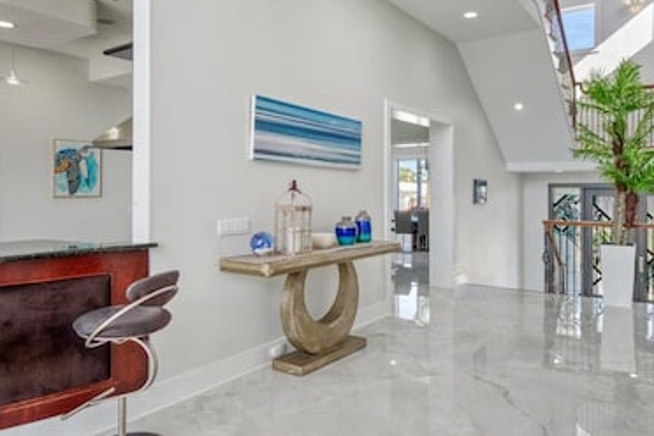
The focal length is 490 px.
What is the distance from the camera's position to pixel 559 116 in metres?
7.06

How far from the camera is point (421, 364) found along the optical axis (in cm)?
387

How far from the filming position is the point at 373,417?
301 centimetres

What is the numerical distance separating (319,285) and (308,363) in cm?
99

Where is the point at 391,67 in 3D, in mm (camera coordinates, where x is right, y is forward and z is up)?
(741, 5425, 1709)

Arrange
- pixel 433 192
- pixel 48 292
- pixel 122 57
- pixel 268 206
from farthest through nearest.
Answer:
pixel 433 192 > pixel 122 57 > pixel 268 206 > pixel 48 292

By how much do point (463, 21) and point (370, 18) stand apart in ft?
4.98

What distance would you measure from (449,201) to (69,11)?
15.7 feet

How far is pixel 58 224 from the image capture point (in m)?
6.08

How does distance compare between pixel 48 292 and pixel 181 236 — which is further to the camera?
pixel 181 236

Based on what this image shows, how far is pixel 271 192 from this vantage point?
405cm

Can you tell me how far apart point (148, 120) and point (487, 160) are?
19.6 feet

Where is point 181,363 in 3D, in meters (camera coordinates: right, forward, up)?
(-0.94, 3.42, -0.95)

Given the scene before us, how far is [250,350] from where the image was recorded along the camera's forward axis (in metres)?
3.90

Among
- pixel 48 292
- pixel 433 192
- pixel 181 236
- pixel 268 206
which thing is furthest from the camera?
pixel 433 192

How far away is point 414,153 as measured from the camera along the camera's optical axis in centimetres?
1280

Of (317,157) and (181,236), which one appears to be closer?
(181,236)

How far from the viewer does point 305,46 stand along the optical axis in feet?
14.0

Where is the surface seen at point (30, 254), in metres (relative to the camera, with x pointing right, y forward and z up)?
(-1.49, 2.66, -0.17)

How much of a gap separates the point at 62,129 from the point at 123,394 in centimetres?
436

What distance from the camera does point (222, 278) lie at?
144 inches

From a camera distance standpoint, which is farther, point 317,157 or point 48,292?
point 317,157

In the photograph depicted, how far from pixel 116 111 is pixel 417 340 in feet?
15.4
